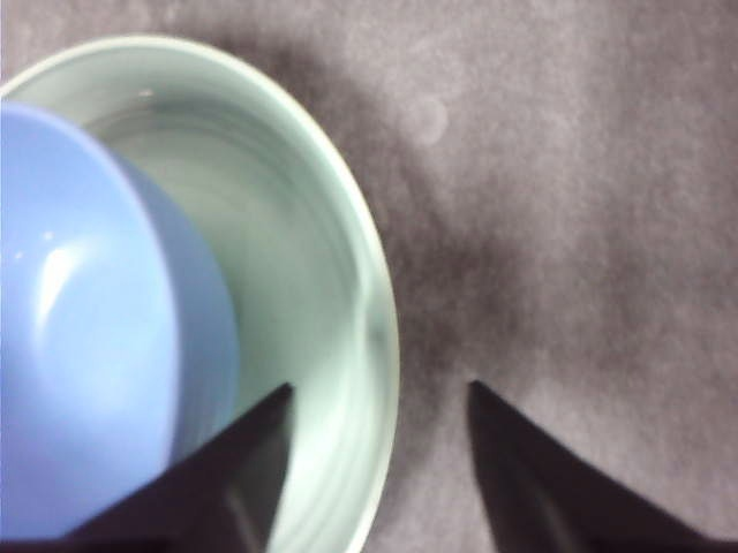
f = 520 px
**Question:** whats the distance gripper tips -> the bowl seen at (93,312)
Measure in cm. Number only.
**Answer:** 11.9

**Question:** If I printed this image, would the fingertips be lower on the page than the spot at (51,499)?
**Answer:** no

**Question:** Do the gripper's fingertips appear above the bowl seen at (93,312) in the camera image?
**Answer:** no

